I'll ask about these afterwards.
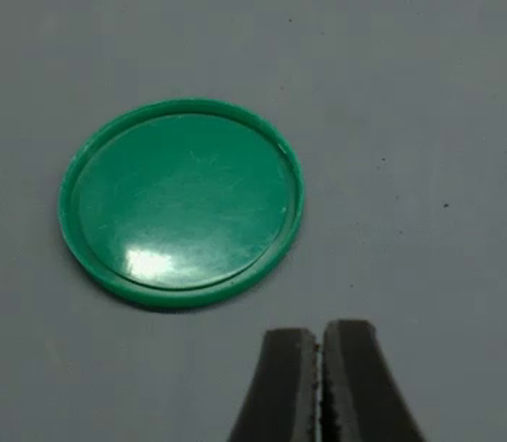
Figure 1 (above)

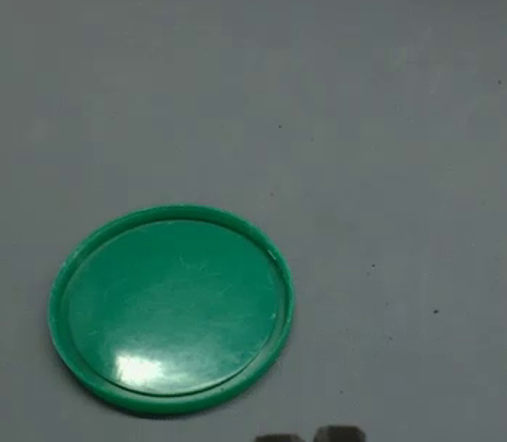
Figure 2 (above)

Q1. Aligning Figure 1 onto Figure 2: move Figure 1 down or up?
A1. down

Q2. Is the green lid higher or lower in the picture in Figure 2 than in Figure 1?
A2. lower

